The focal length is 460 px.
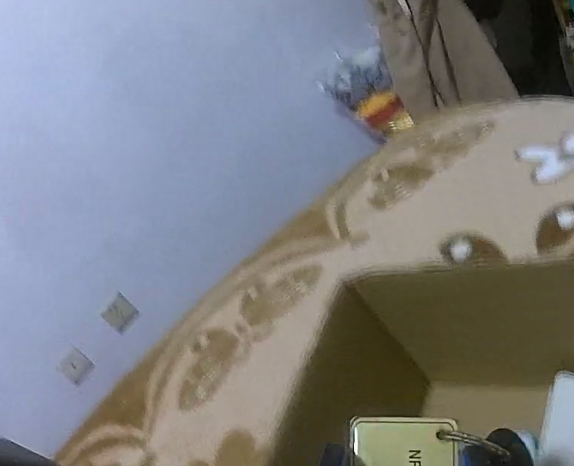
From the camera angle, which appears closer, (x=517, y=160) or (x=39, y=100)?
(x=517, y=160)

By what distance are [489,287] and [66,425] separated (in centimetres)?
138.3

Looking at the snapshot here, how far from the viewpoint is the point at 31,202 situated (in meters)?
1.083

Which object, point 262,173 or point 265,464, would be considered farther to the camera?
point 262,173

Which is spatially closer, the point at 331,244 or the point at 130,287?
the point at 331,244

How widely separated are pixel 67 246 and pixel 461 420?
1145 millimetres

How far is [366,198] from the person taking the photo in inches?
20.96

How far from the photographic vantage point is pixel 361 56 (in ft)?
4.117

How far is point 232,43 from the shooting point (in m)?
1.198

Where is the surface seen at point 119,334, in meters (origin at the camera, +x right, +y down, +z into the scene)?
(-0.486, 0.259, 1.243)

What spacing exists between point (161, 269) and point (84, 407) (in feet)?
1.563

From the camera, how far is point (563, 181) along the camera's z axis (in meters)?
0.344

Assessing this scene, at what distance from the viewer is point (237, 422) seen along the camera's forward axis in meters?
0.353

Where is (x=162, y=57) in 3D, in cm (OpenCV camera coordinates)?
(-34.5, -47.1, 114.2)

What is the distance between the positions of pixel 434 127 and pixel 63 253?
3.202ft

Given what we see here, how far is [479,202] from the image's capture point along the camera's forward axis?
0.387 metres

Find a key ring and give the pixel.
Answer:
(482, 442)

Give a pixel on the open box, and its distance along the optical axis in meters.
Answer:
(479,308), 0.198 meters

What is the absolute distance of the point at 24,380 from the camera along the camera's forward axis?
1.136 m
